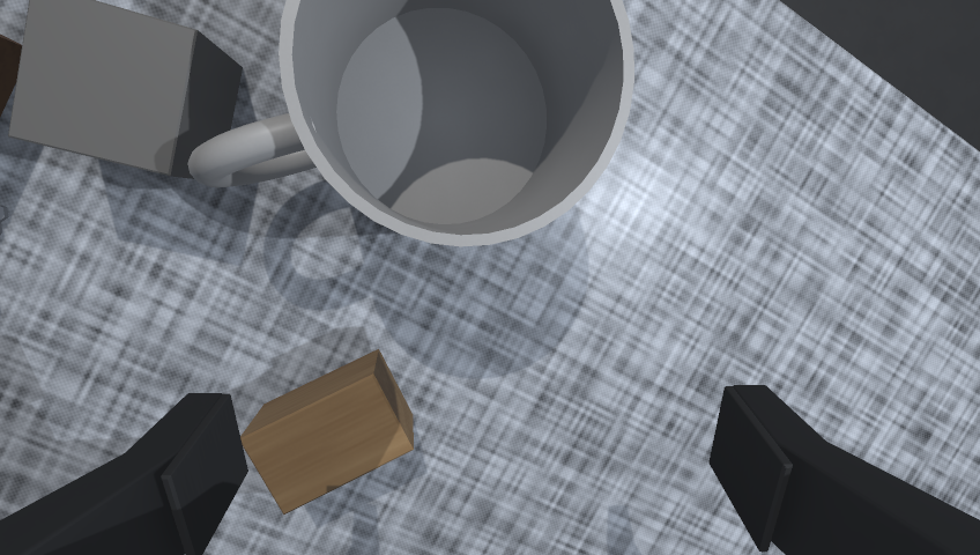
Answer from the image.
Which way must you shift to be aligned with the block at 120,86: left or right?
Left
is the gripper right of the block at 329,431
Yes
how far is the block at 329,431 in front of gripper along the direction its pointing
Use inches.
2.5 in
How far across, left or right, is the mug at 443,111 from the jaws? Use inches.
Left by 0.5 in
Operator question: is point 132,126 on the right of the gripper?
No
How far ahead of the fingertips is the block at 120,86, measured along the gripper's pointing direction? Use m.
0.078 m
